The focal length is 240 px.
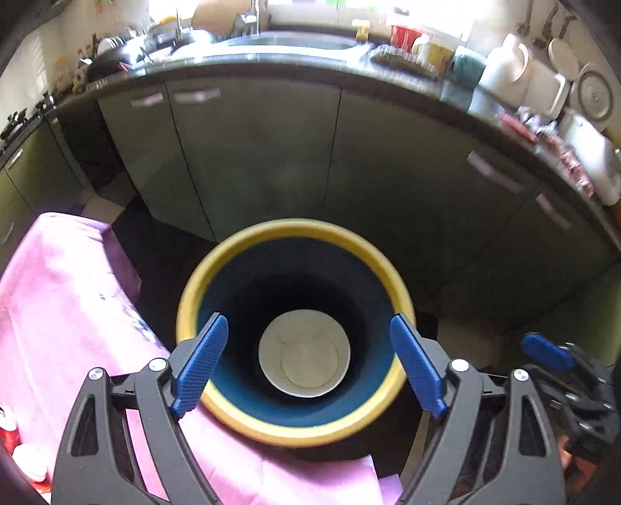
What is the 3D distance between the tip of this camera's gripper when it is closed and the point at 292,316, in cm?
22.7

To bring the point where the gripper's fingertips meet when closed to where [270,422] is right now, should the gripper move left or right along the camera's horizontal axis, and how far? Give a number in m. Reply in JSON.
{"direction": "left", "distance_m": 0.034}

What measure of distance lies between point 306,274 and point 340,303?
65 mm

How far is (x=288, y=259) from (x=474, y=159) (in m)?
0.352

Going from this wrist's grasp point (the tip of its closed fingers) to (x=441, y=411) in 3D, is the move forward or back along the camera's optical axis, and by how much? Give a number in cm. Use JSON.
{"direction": "back", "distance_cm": 7.6}

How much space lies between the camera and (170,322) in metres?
0.782

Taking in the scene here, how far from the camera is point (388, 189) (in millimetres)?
447

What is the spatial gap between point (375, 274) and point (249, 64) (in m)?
0.396

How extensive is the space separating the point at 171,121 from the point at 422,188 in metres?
0.601

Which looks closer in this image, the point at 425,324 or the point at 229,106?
the point at 229,106

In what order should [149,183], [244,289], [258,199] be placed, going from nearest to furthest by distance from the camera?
[244,289] → [258,199] → [149,183]

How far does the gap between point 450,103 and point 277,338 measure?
442mm

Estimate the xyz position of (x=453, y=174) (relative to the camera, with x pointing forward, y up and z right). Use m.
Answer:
(0.357, 0.145, 0.263)

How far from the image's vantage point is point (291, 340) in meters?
0.332

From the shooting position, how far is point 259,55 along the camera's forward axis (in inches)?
12.22

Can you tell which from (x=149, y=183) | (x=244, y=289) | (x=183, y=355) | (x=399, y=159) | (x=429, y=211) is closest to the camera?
(x=183, y=355)

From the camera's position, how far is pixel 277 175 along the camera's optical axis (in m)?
0.522

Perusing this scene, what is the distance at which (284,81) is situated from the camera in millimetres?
326

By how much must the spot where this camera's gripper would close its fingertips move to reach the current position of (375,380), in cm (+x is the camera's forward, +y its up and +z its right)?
(8.1, -9.3, 6.9)

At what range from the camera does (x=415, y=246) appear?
54.9 cm

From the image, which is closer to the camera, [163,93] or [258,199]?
[163,93]

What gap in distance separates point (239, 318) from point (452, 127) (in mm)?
427

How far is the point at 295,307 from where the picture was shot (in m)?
0.349

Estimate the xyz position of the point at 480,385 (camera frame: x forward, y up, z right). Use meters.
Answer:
(0.055, -0.043, 0.057)

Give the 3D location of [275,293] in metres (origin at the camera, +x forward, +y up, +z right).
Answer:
(0.323, -0.054, -0.045)

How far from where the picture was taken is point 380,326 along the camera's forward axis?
0.259m
